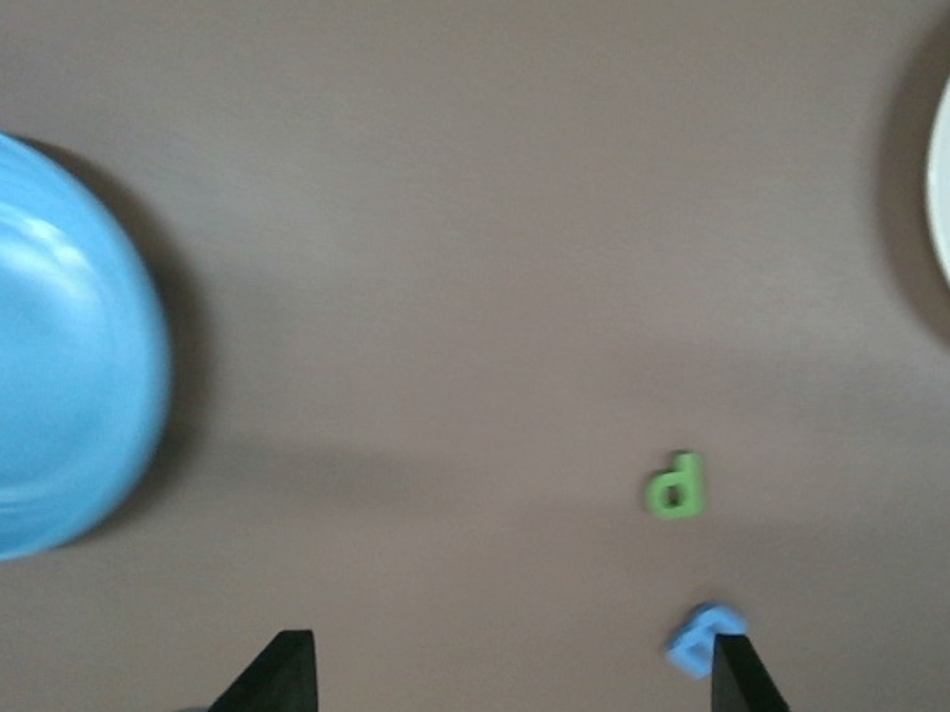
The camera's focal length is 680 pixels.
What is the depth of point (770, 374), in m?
0.327
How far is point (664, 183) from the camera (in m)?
0.309
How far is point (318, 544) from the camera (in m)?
0.334
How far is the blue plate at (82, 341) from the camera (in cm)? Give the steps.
Real size ≈ 15.3 cm
Edge pixels: (81, 186), (81, 532)
Apparent size = 532 - 186 = 346 px
Distance = focal length * real size / apparent size = 680 * 15.3 / 346 = 30.1 cm
